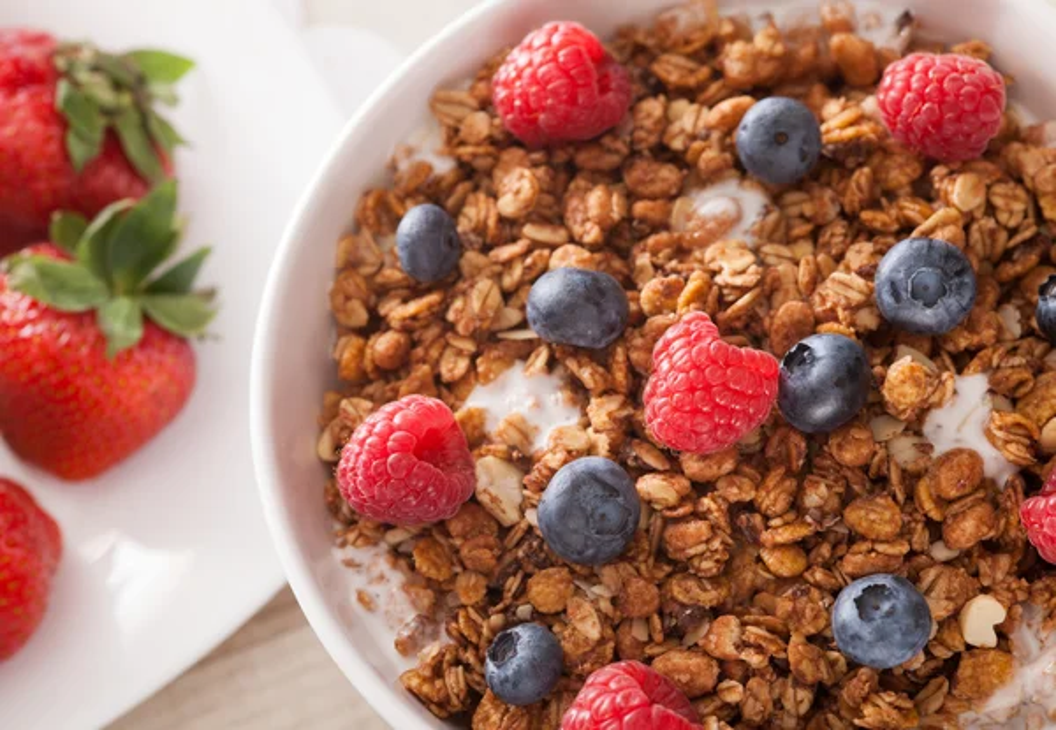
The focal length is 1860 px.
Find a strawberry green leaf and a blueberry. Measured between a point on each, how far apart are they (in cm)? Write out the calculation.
Strawberry green leaf: at (143, 238), depth ≈ 33.7 cm
Blueberry: at (588, 511), depth ≈ 26.5 cm
Gap in the image plane ≈ 9.0 cm
Depth gap = 33.7 - 26.5 = 7.2 cm
Straight-line distance = sqrt(gap in the image plane^2 + depth gap^2) = sqrt(9.0^2 + 7.2^2) = 11.5 cm
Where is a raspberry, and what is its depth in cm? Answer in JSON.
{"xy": [706, 387], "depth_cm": 25.9}
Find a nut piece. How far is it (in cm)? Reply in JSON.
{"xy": [500, 489], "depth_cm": 27.9}
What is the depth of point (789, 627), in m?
0.269
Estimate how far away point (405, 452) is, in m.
0.267
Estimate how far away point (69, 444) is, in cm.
33.8
